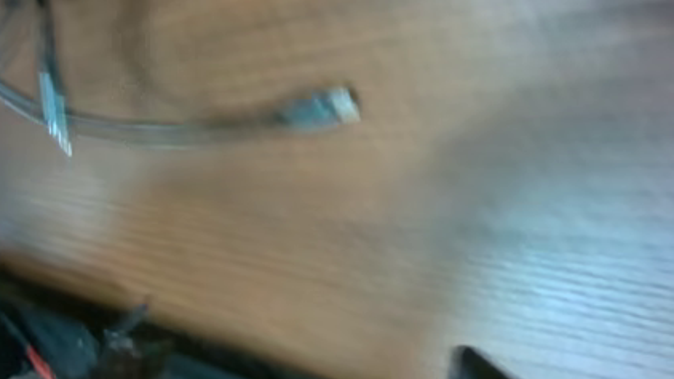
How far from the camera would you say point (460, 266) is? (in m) about 0.198m
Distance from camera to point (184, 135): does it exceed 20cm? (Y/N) Y
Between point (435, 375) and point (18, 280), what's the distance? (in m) about 0.344m
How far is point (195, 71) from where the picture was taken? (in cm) about 22.5cm
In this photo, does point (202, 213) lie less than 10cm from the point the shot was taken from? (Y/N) N
